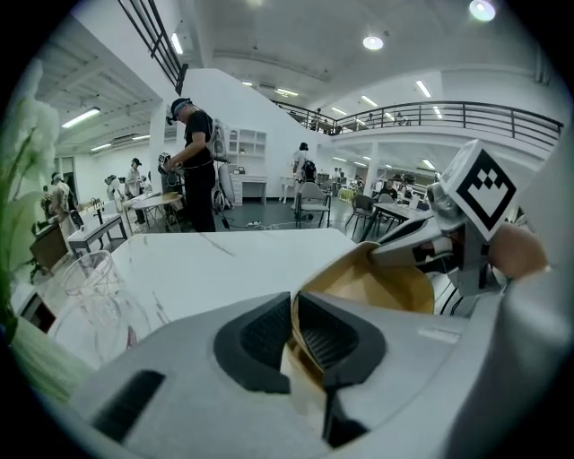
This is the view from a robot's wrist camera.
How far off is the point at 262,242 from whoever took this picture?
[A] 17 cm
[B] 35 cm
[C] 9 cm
B
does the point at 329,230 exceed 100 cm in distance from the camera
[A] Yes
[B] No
B
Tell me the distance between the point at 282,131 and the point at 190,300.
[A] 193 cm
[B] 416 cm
B
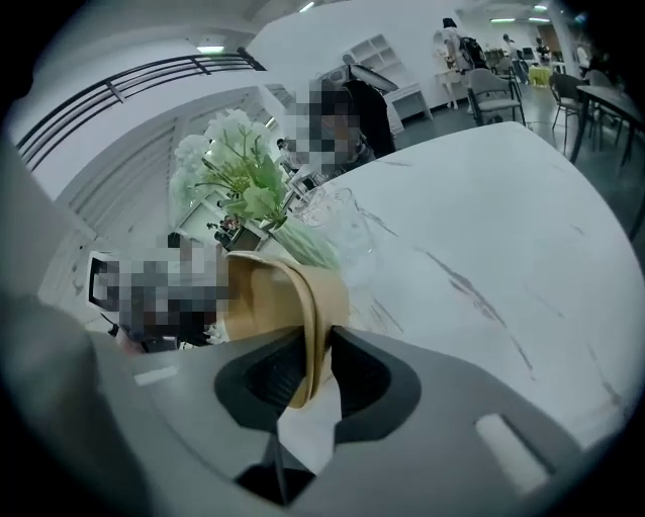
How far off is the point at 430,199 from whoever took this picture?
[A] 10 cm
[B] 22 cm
B
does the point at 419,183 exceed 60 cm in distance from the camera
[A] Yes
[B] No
B
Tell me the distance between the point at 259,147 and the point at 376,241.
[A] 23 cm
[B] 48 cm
A
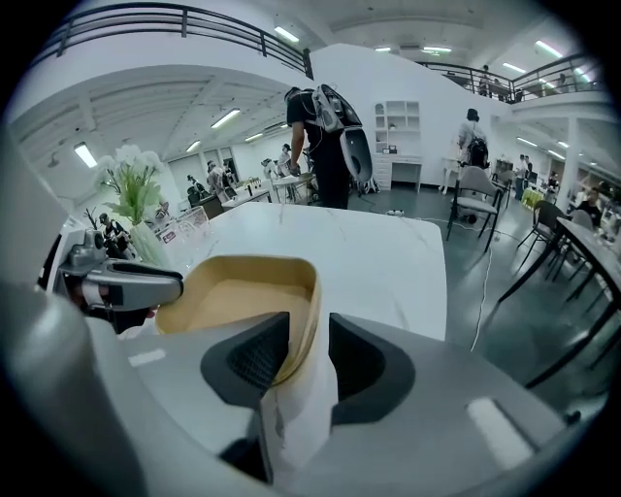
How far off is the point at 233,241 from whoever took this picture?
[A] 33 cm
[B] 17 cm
A
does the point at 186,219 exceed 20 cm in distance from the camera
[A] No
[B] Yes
B
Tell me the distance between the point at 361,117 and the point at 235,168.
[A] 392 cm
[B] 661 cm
A
